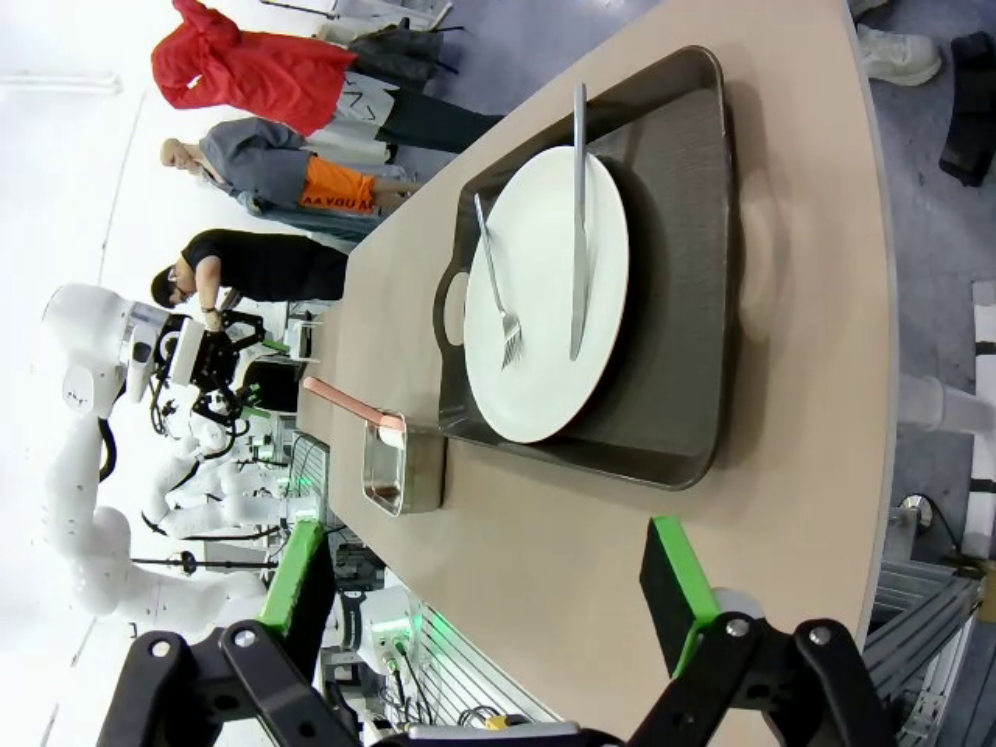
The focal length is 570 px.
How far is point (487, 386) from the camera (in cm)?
54.3
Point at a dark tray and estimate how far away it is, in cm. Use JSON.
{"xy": [648, 427], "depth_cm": 37.6}
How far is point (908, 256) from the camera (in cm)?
94.6
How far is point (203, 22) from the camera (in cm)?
165.1
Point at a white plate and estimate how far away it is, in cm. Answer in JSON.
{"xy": [526, 400], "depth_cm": 48.2}
